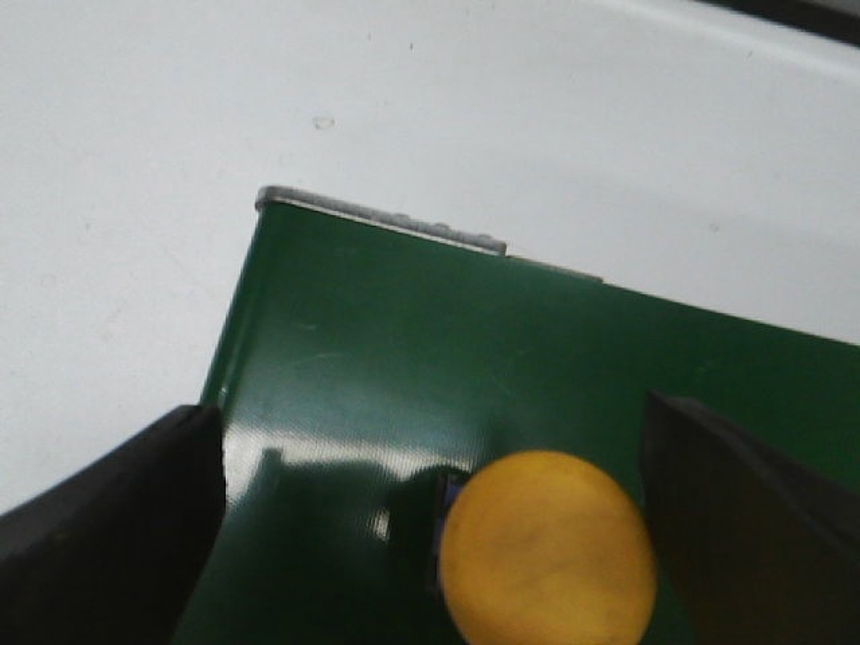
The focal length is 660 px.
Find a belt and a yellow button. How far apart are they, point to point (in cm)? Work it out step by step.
Belt: pixel (403, 350), depth ≈ 19.6 cm
Yellow button: pixel (550, 548), depth ≈ 10.0 cm
Difference across the image ≈ 3.4 cm
Depth difference = 19.6 − 10.0 = 9.6 cm
Total distance = √(difference across the image² + depth difference²) = √(3.4² + 9.6²) = 10.2 cm
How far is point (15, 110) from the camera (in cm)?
27.7
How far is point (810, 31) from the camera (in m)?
0.335
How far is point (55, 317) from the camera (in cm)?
25.6
